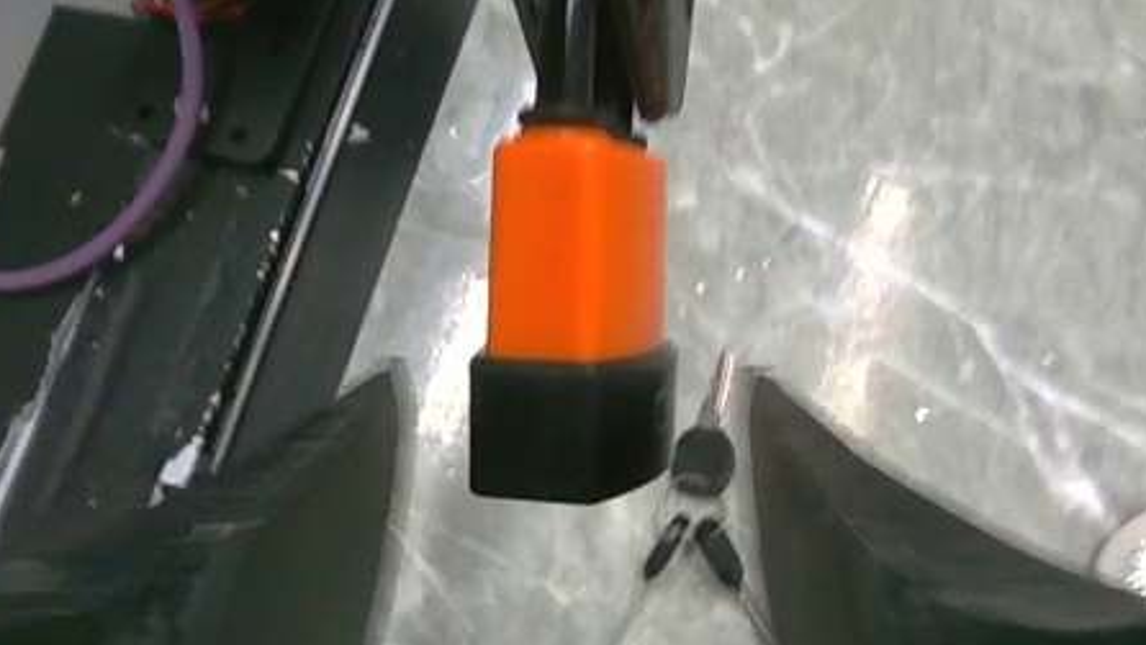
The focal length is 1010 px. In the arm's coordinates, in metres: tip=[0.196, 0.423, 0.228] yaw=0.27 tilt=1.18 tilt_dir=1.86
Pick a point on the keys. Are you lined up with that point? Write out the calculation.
Keys: pixel (689, 484)
Going straight down, the gripper lands at: (568, 402)
Gap right in the picture ≈ 0.027 m
Gap up in the picture ≈ 0.010 m (measured in the arm's xy plane; from this camera angle, the point appears below the landing spot)
Picture right, in the arm's axes = (cos(yaw), sin(yaw)) = (cos(0.27), sin(0.27)) = (0.964, 0.267)
Picture up, in the arm's axes = (-sin(yaw), cos(yaw)) = (-0.267, 0.964)
Move = gap right × picture right + gap up × picture up = 0.027 × (0.964, 0.267) + 0.010 × (-0.267, 0.964) = (0.023, 0.017) m
New position = tip + move = (0.196, 0.423) + (0.023, 0.017) = (0.219, 0.440) m
Length of the move = √(0.023² + 0.017²) = 0.029 m
Lined up (within 0.02 m)? 0.029 ≥ 0.02, so no
